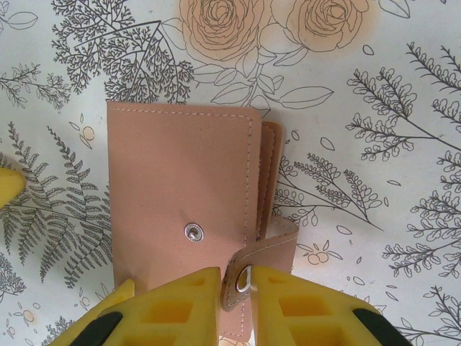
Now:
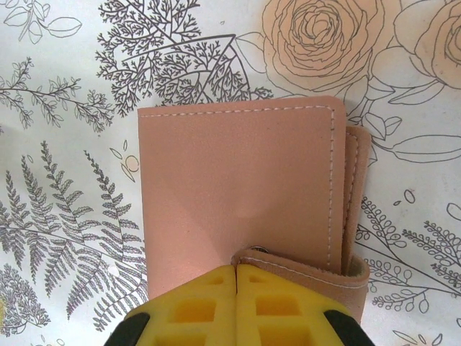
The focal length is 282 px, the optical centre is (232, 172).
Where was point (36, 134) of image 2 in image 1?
[3, 116]
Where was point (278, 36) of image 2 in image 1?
[192, 20]
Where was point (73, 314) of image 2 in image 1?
[46, 277]
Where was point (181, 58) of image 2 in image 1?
[121, 41]
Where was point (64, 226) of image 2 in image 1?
[33, 197]
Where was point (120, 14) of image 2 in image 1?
[70, 8]
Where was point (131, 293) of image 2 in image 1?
[95, 247]
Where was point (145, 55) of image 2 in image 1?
[92, 41]
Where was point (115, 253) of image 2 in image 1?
[79, 214]
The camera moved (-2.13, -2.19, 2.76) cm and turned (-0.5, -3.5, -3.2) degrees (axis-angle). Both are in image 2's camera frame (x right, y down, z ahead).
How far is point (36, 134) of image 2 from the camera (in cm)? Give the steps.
Match in image 1: (3, 116)
Lens distortion: small
With the camera's turn undone = (3, 116) rotated by (0.5, 3.5, 3.2) degrees = (33, 104)
Disparity in y = 104 − 134 = -30 px
Pixels from centre = 104 − 172 = -68 px
Depth = (focal length × move down − pixels from centre × move ahead) / disparity = (282 × (-2.19) − (-68) × 2.76) / (-30) = (-617.58 − (-187.68)) / (-30) = -429.9 / (-30) = 14.3 cm
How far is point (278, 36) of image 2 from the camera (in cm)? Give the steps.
Match in image 1: (192, 20)
Lens distortion: small
With the camera's turn undone = (192, 20) rotated by (0.5, 3.5, 3.2) degrees = (218, 16)
Disparity in x = 218 − 278 = -60 px
Pixels from centre = 218 − 232 = -14 px
Depth = (focal length × move right − pixels from centre × move ahead) / disparity = (282 × (-2.13) − (-14) × 2.76) / (-60) = (-600.66 − (-38.64)) / (-60) = -562.02 / (-60) = 9.4 cm
